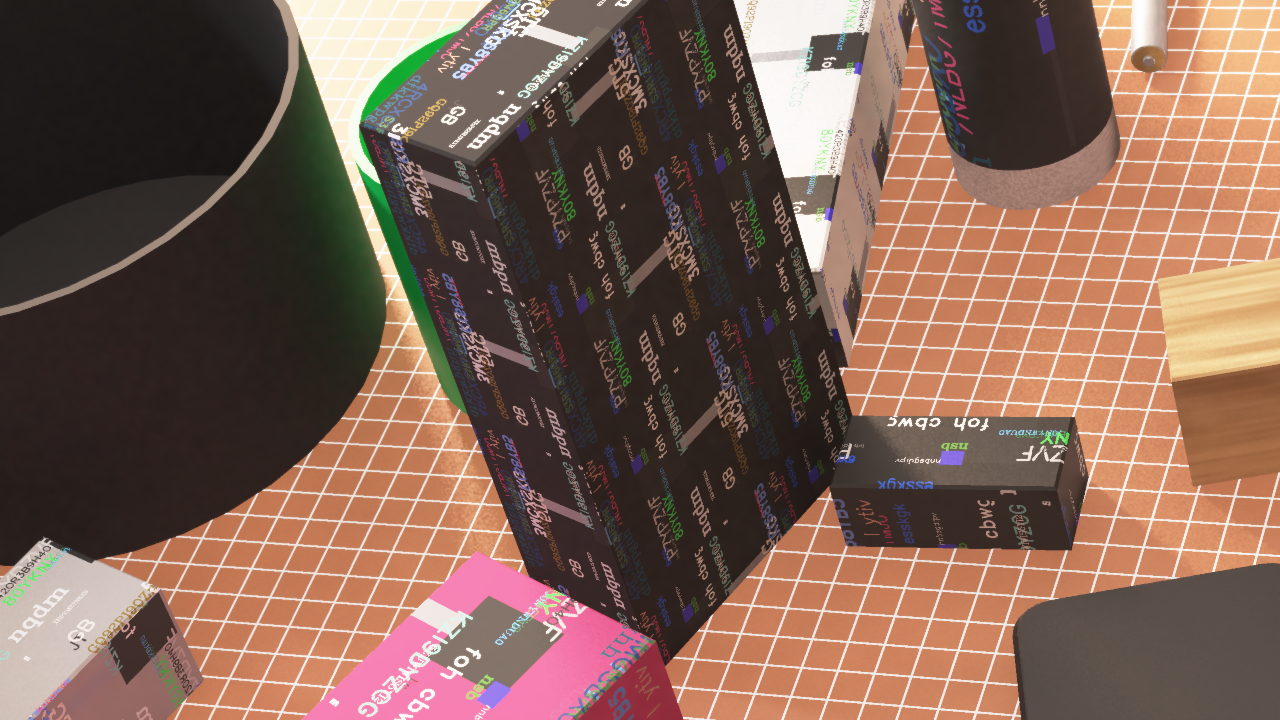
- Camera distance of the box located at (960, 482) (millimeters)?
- about 990 mm
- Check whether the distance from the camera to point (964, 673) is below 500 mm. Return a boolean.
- false
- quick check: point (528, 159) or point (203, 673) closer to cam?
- point (528, 159)
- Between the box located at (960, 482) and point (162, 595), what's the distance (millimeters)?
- about 211 mm
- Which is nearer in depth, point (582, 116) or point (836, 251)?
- point (582, 116)
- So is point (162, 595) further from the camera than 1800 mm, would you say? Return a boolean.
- false
